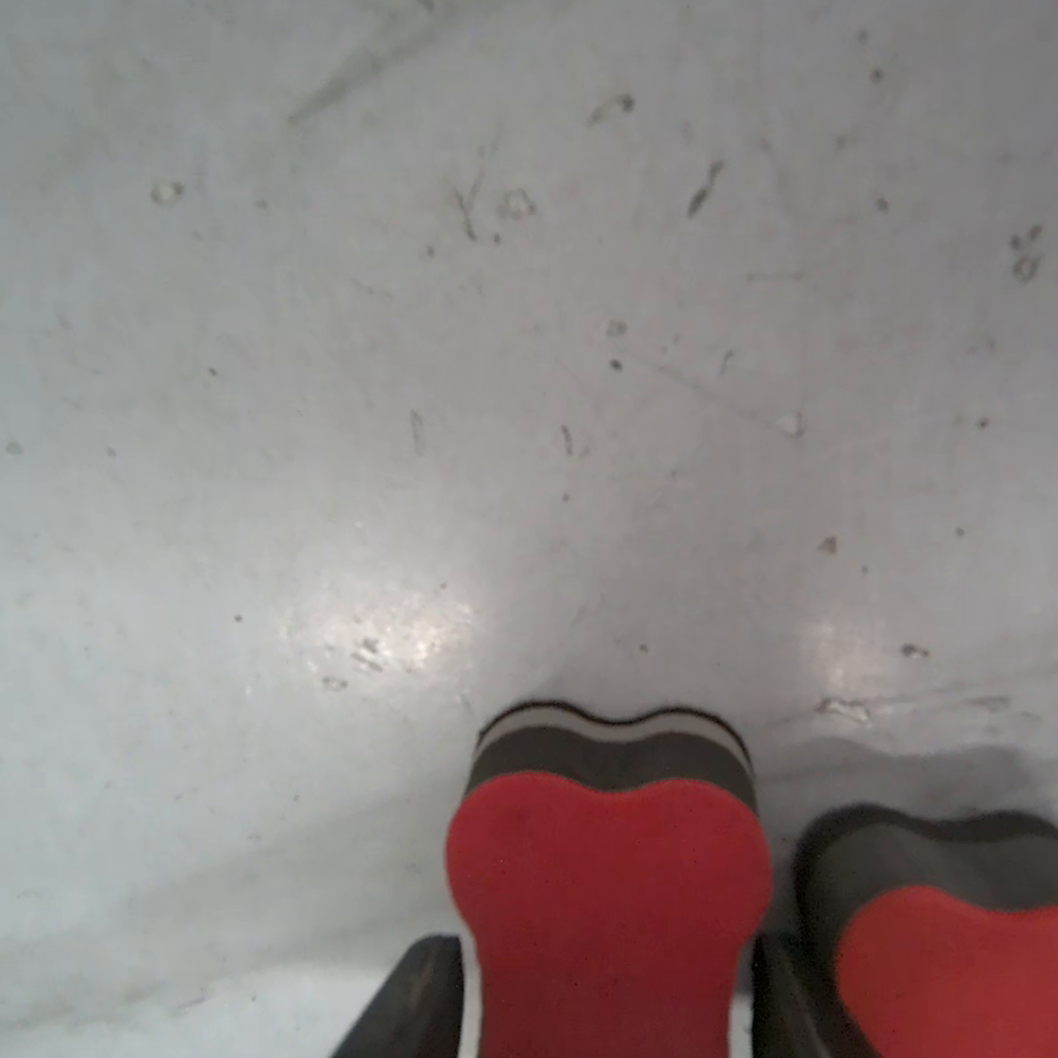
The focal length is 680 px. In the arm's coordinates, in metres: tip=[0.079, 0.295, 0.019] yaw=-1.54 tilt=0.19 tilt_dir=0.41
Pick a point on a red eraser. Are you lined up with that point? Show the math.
Red eraser: at (608, 988)
Where the gripper would land: (608, 974)
Offset right in the image ~ 0.001 m
Offset up in the image ~ 0.010 m (measured parallel to the ground, though from here the point appears below the landing spot)
Image right, in the arm's axes = (cos(yaw), sin(yaw)) = (cos(-1.54), sin(-1.54)) = (0.031, -1.000)
Image up, in the arm's axes = (-sin(yaw), cos(yaw)) = (1.000, 0.031)
Move = offset right * image right + offset up * image up = 0.001 * (0.031, -1.000) + 0.010 * (1.000, 0.031) = (0.010, -0.001) m
Target = tip + move = (0.079, 0.295) + (0.010, -0.001) = (0.089, 0.294) m
Length of the move = sqrt(0.010**2 + (-0.001)**2) = 0.010 m
Lined up (within 0.02 m)? 0.010 < 0.02, so yes
